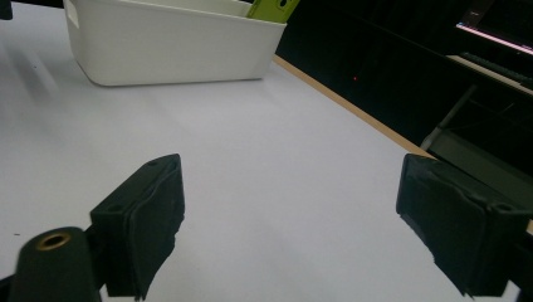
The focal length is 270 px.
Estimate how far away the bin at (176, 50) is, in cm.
34.7
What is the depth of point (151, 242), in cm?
7.1
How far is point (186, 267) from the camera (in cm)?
17.5
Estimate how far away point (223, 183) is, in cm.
24.5
